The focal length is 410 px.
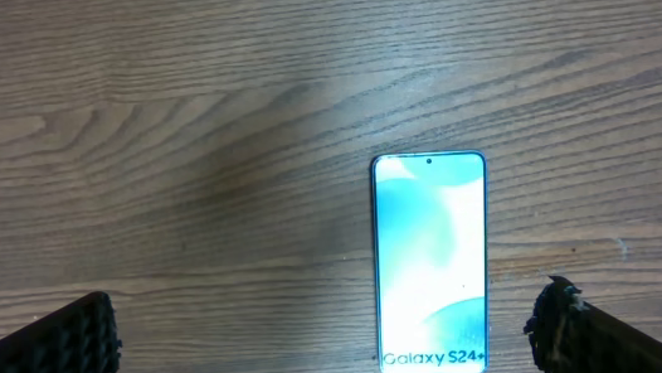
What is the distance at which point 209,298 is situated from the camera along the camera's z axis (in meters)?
0.295

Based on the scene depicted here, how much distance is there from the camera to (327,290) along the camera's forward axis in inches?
11.59

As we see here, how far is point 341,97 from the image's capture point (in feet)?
0.901

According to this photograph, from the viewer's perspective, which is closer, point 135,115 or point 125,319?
point 135,115

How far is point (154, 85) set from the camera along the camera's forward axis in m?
0.272

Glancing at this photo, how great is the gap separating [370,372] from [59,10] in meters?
0.334

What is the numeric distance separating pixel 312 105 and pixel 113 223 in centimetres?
16.5

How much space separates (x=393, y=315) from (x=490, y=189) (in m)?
0.110

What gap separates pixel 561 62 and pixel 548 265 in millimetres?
139

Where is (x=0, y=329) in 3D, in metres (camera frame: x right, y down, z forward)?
(-0.247, 0.107, 0.297)

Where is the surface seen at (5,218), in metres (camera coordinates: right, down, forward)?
(-0.236, 0.023, 0.285)

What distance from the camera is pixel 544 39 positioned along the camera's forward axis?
270 millimetres

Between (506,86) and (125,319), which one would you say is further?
(125,319)

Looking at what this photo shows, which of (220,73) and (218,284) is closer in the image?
(220,73)

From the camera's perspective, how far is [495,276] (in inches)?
11.57

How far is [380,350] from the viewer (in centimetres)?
29.5

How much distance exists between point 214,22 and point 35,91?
0.135m

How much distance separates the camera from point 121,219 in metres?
0.286

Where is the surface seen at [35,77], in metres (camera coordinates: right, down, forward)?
(-0.205, -0.076, 0.271)

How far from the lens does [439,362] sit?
29.3 cm

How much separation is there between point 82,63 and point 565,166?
338 millimetres
